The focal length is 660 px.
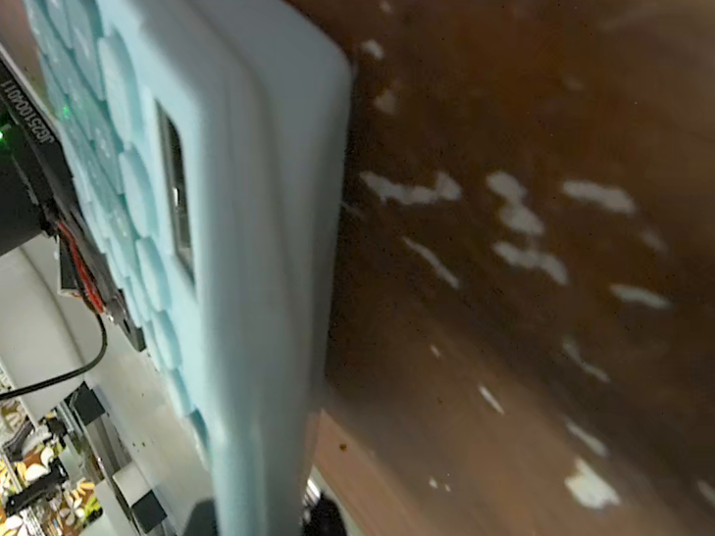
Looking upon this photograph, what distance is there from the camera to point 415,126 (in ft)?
0.297

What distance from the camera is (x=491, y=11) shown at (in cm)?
7.1

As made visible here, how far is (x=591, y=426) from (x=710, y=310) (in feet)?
0.099

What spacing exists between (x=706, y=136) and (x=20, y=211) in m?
0.281

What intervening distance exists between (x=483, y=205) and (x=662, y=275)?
0.074ft

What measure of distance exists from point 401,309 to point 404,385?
0.022m

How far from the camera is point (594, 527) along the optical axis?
112mm

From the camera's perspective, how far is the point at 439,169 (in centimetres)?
9.2

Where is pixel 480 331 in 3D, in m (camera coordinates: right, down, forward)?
(0.017, 0.008, 0.106)

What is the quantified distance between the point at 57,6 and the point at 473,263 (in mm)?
82

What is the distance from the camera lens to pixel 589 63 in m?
0.066

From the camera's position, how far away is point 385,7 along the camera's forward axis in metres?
0.082

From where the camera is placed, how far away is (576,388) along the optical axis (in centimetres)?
9.6

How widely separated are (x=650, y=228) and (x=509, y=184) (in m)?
0.017

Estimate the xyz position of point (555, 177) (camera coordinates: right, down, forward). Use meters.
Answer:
(0.021, -0.010, 0.078)

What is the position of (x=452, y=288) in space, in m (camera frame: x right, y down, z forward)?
(0.014, 0.002, 0.105)

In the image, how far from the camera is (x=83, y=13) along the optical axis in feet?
0.301

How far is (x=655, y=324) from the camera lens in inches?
3.12
